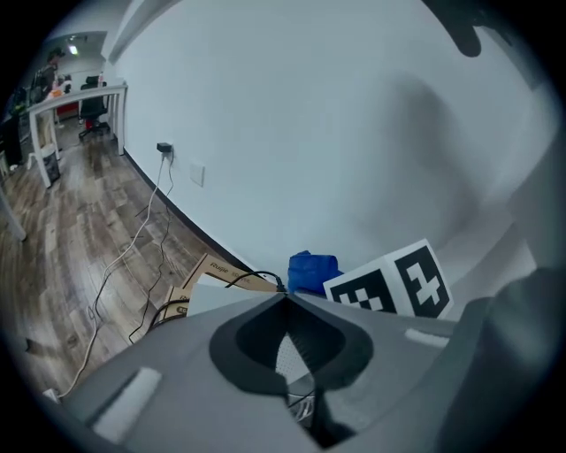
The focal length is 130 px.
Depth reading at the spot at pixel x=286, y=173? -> 0.349 meters
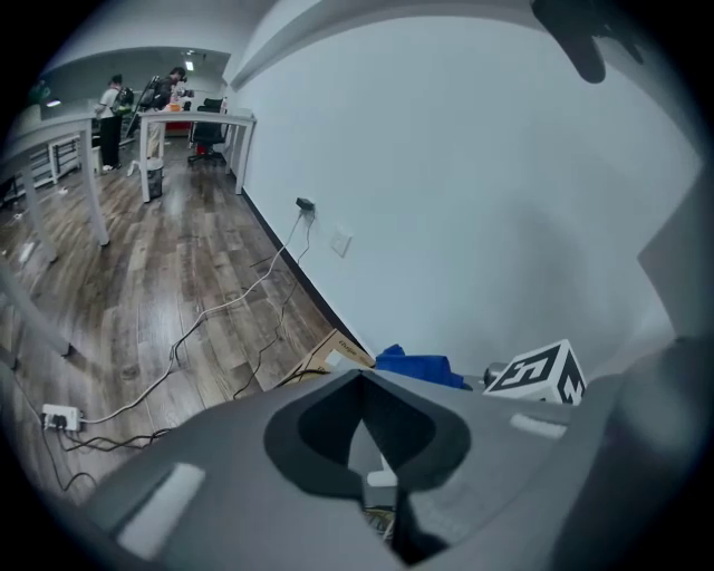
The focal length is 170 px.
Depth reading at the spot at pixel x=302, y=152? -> 0.676 meters
